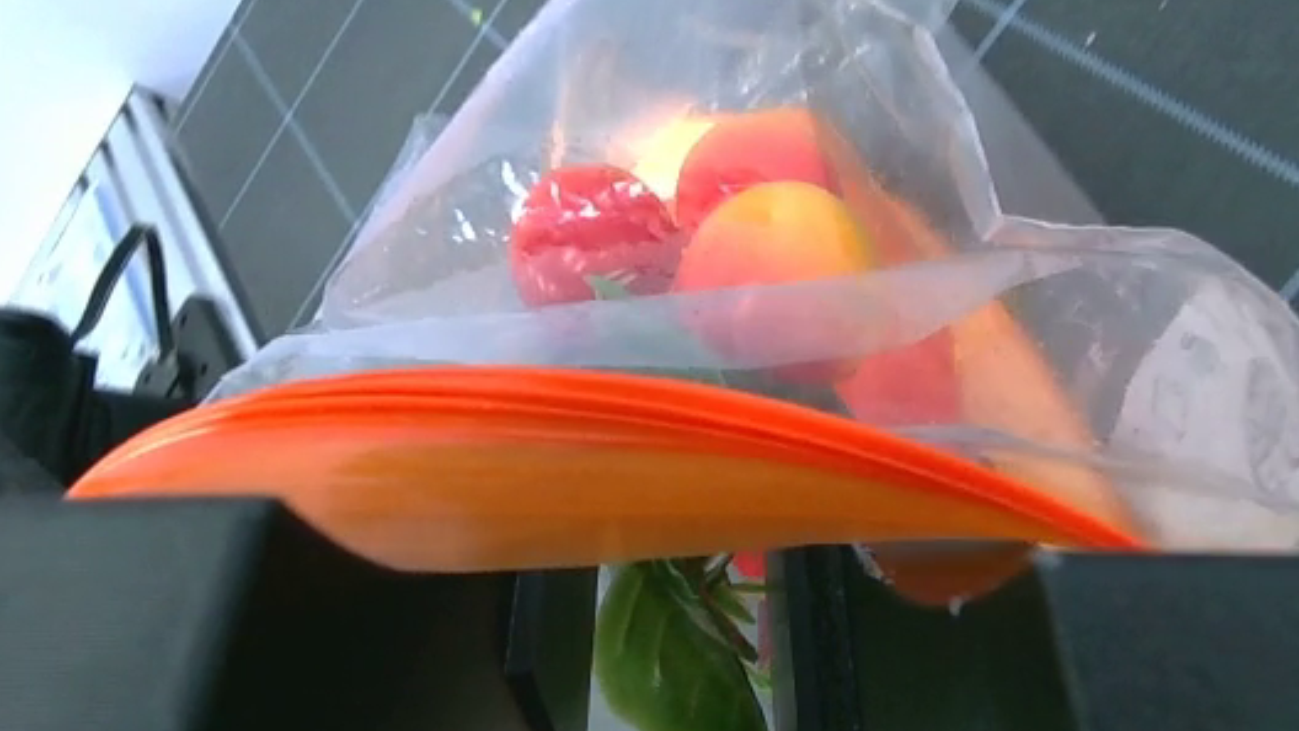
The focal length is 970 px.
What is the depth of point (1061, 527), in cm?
6.1
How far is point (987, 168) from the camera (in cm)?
26.4
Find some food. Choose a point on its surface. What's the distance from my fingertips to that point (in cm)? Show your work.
Where the fingertips would meet: at (684, 376), depth ≈ 14.9 cm
Food: at (744, 151), depth ≈ 12.8 cm
Forward = object depth - fingertip depth = 12.8 - 14.9 = -2.1 cm
Right of the fingertips ≈ 0.8 cm
Down from the fingertips ≈ -3.2 cm
Distance = √(forward² + right² + down²) = √((-2.1)² + 0.8² + (-3.2)²) = 3.9 cm
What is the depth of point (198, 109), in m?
0.57
